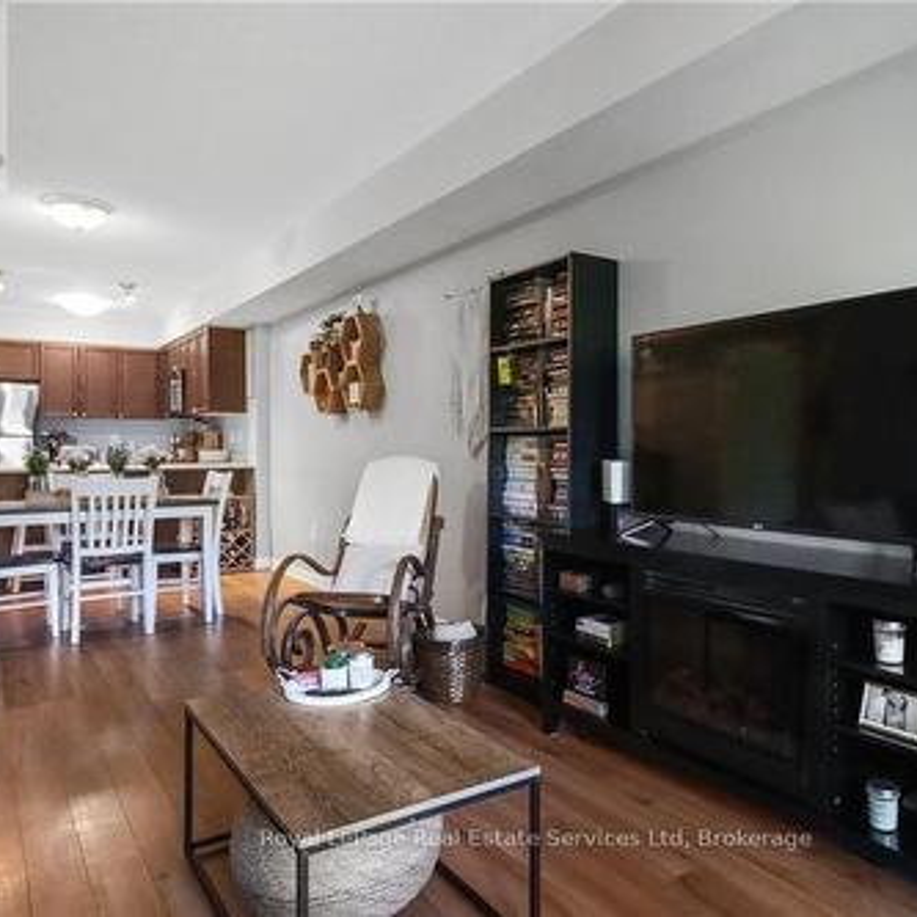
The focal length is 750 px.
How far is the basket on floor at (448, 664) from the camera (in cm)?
329.1
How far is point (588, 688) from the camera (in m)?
2.904
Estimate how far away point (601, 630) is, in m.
2.840
